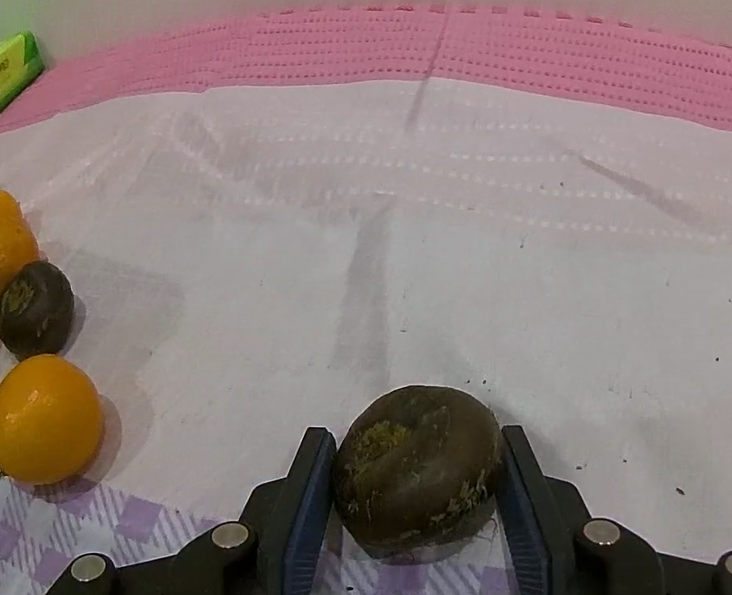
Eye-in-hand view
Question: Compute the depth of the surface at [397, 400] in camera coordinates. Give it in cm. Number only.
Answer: 10

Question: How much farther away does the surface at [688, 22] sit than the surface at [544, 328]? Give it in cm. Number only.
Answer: 15

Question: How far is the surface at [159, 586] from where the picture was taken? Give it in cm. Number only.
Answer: 7

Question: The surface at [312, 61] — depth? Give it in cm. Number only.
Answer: 29

